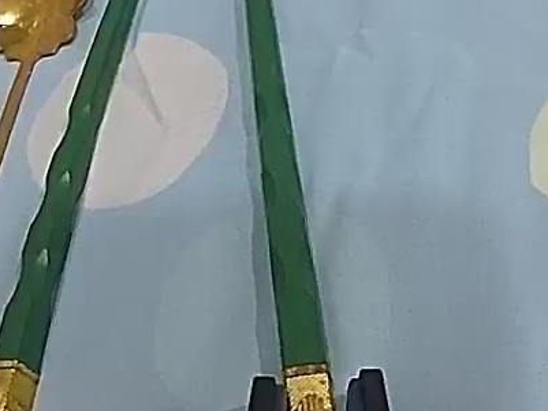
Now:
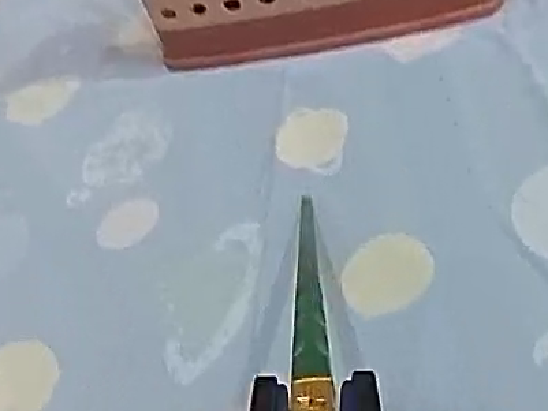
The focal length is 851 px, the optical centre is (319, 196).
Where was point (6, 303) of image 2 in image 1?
out of view
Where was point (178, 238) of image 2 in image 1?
out of view
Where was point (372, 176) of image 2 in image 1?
out of view
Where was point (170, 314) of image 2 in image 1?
out of view
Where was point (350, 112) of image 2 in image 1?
out of view
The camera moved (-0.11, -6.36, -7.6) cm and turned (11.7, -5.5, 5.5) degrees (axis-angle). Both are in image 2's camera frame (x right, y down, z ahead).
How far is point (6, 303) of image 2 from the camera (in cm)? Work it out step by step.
Same point in image 1: out of view, so can't triangulate
Depth by eye: about 35.5 cm
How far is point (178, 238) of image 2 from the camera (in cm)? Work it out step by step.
Same point in image 1: out of view, so can't triangulate
Depth by eye: about 35.1 cm
